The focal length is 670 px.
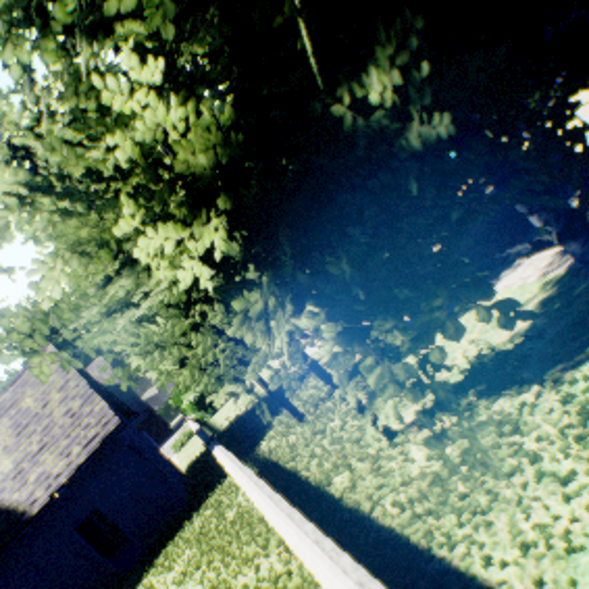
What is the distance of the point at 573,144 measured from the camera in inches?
119

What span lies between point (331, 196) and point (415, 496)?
591cm

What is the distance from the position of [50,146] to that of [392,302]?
158cm

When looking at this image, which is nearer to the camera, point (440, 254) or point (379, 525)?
point (440, 254)

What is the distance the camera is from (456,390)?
971 centimetres

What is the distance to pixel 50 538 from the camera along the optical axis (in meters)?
19.8

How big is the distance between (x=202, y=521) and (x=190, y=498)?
4.37 m

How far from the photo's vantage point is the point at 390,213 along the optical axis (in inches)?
109

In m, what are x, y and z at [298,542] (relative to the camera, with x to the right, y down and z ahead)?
(0.02, 2.67, 7.05)

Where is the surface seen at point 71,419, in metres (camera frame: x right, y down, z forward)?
(-7.68, 4.30, 21.75)

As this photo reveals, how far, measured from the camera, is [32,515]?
19590mm

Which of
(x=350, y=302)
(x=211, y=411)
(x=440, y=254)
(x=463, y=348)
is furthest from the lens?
(x=211, y=411)

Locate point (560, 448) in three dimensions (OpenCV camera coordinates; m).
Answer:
(2.32, 1.40, 6.26)

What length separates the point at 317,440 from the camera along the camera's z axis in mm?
13595

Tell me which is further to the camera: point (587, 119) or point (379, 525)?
point (587, 119)

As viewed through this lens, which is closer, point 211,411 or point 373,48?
point 373,48

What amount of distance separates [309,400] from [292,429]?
1419 millimetres

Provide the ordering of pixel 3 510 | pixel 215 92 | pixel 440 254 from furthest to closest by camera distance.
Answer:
pixel 3 510 > pixel 215 92 > pixel 440 254

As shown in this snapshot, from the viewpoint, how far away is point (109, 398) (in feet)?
95.5

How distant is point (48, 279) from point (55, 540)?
788 inches

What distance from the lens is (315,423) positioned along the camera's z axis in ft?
49.8

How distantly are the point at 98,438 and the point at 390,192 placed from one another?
19.7 metres

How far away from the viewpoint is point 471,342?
1082 centimetres
